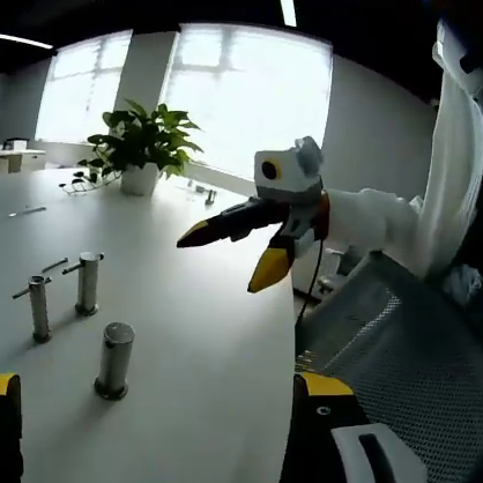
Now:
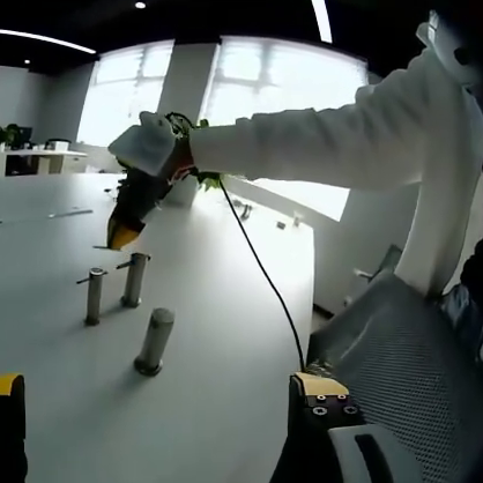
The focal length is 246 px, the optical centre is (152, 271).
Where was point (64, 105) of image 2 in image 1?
[21, 103]
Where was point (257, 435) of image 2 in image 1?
[249, 453]
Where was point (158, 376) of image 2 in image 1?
[124, 399]
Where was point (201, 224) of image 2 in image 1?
[164, 212]
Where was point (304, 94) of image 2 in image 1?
[267, 77]
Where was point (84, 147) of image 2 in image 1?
[43, 144]
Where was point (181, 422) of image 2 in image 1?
[159, 452]
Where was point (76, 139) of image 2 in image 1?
[35, 136]
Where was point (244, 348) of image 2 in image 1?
[223, 350]
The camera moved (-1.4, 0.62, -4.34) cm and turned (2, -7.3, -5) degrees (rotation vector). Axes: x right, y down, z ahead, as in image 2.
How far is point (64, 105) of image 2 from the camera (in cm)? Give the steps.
Same point in image 1: (21, 103)
Lens distortion: too large to triangulate
Depth: about 376.5 cm
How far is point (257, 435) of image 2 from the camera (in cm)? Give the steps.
Same point in image 1: (249, 453)
Lens distortion: too large to triangulate
Depth: about 16.8 cm
